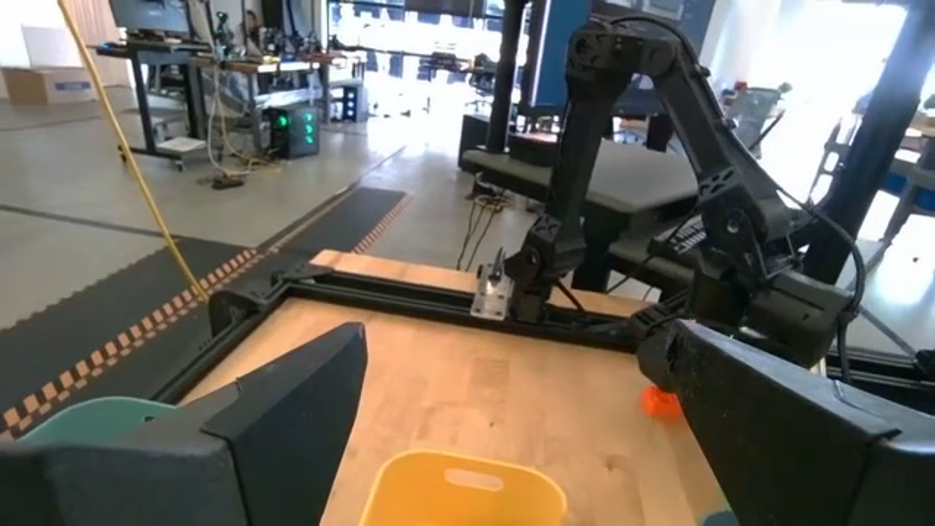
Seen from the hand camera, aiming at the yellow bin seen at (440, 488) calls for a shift down.
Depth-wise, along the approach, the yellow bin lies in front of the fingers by 20 centimetres.
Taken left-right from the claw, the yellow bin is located 4 centimetres left.
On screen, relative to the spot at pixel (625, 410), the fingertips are higher.
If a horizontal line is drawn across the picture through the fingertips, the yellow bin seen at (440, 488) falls below it.
